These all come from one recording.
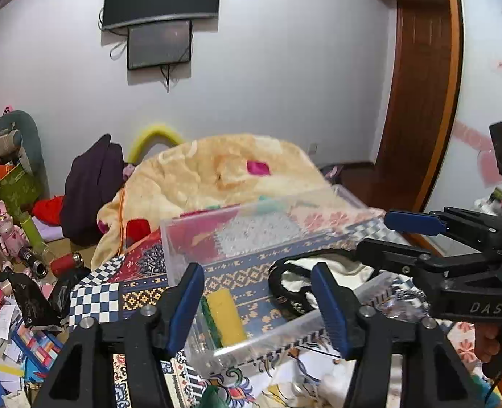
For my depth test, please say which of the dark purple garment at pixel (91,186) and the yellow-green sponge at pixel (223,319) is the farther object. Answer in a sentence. My answer is the dark purple garment.
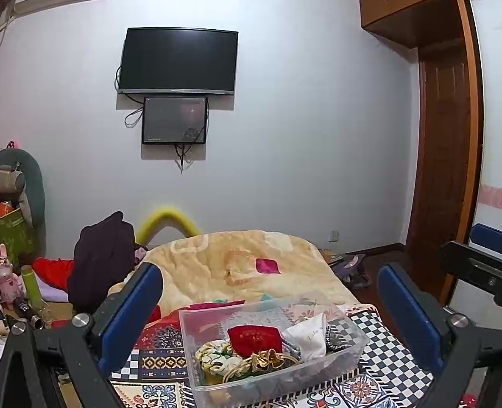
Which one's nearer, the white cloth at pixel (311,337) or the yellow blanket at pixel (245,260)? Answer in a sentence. That would be the white cloth.
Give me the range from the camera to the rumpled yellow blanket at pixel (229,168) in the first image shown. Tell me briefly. Depth: 73.9 cm.
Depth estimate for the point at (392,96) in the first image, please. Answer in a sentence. It's 173.8 cm away.
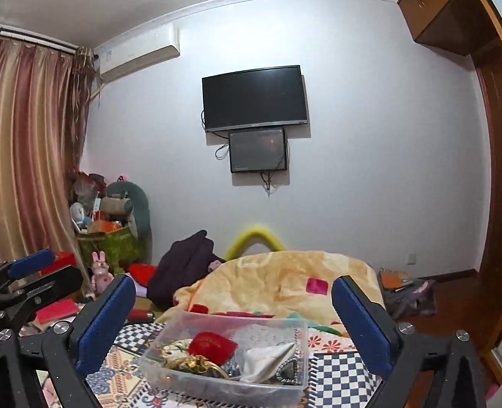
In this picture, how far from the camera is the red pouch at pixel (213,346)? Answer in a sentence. That's 30.7 cm.
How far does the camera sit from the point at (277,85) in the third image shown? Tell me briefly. Around 148.1 cm.
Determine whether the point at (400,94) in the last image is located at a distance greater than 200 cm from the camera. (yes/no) No.
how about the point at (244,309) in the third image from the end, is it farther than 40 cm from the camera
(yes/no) No.
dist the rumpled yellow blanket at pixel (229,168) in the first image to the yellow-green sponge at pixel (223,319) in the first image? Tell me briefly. Around 60.0 cm.
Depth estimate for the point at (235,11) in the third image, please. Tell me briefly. Looks like 148.7 cm.
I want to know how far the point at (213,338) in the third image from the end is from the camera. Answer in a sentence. It's about 17.2 cm away.
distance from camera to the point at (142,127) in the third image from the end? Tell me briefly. Roughly 129.7 cm.
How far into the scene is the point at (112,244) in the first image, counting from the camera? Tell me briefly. About 47.6 cm.
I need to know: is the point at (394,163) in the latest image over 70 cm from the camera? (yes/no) Yes.
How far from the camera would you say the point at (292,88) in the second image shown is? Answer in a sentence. It's about 167.4 cm away.
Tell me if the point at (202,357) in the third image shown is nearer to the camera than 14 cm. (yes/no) No.
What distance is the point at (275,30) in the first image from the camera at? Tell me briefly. Approximately 122.1 cm.
